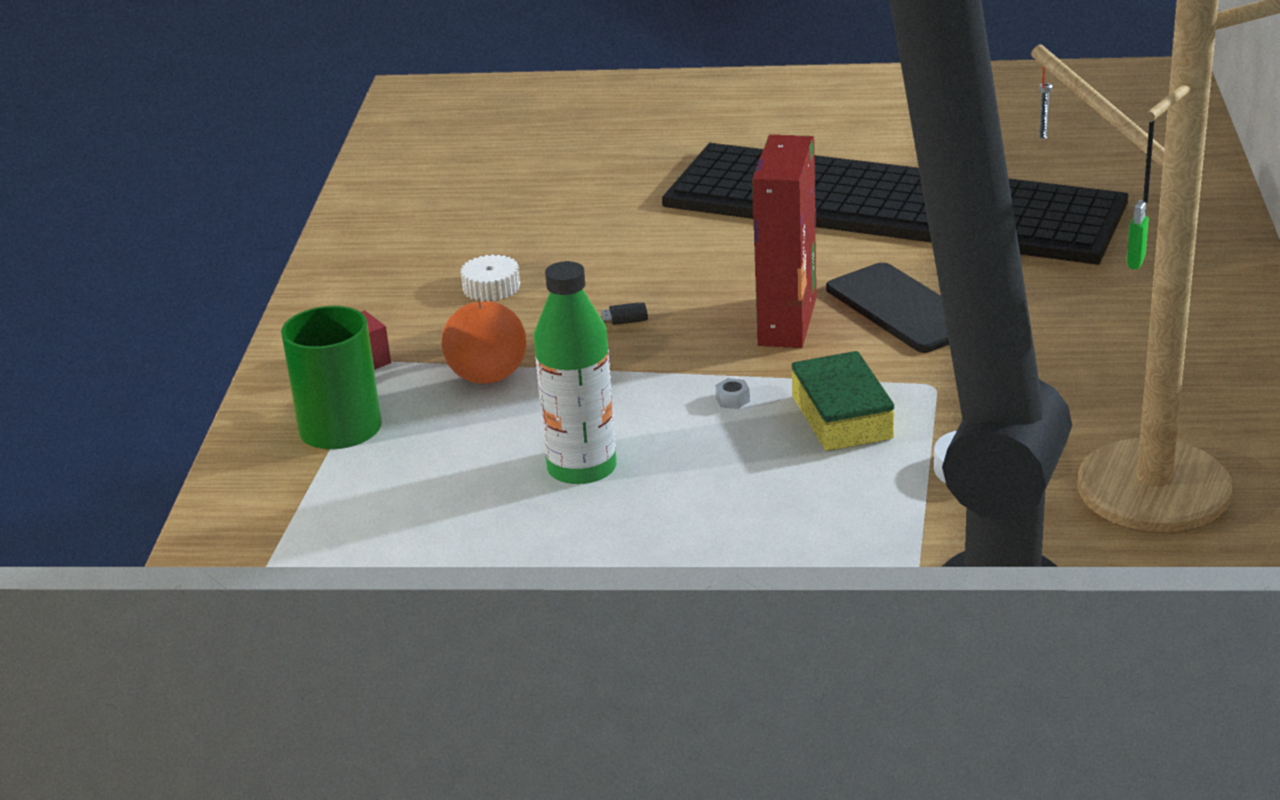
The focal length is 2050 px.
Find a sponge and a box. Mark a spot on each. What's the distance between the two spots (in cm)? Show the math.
Sponge: at (842, 400), depth ≈ 164.8 cm
Box: at (785, 240), depth ≈ 173.5 cm
Difference across the image ≈ 14.1 cm
Depth difference = 173.5 - 164.8 = 8.7 cm
Straight-line distance = sqrt(difference across the image^2 + depth difference^2) = sqrt(14.1^2 + 8.7^2) = 16.6 cm
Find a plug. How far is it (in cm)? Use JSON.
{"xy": [625, 313], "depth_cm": 183.8}
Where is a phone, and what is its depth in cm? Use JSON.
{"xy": [894, 304], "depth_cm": 182.8}
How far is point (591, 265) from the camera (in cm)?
194.2
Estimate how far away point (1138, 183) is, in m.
2.021
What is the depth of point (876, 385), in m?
1.665
